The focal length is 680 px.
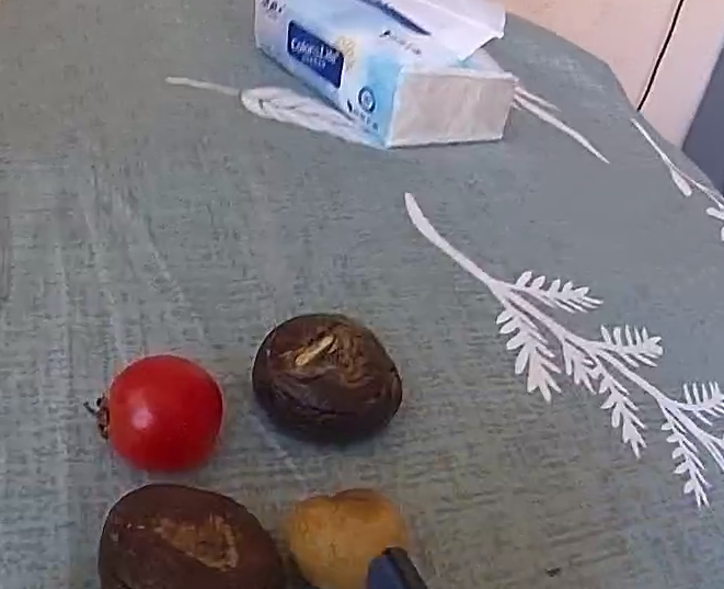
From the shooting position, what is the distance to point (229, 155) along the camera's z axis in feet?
0.893

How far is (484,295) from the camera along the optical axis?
0.844ft

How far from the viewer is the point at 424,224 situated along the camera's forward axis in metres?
0.279

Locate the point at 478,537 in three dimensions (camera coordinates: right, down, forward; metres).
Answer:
(0.034, 0.065, 0.176)

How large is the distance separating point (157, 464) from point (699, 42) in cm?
161.8

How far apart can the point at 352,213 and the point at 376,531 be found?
15.1cm

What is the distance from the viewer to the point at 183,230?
0.229m

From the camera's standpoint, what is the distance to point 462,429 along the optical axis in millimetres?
203

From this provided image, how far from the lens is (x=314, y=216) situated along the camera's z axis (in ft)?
0.847

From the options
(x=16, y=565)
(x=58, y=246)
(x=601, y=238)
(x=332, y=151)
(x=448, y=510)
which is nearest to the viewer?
(x=16, y=565)

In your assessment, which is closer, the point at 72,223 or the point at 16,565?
the point at 16,565

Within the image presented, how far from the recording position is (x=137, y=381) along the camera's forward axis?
0.149 meters

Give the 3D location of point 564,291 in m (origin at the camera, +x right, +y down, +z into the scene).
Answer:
(0.087, -0.003, 0.280)

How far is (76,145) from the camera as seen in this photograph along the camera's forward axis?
24.8 centimetres

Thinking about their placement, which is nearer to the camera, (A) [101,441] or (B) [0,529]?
(B) [0,529]

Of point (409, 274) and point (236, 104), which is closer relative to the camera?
point (409, 274)

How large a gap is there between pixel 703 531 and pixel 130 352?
20.2 centimetres

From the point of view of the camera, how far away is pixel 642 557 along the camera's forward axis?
0.189 metres

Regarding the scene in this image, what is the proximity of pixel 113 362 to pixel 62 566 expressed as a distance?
6.4cm

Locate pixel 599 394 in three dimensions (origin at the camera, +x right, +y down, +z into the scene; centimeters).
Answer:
(9.0, 3.3, 23.8)

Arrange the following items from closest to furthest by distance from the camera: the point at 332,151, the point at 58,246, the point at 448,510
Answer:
the point at 448,510, the point at 58,246, the point at 332,151

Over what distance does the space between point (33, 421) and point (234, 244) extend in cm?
10.0
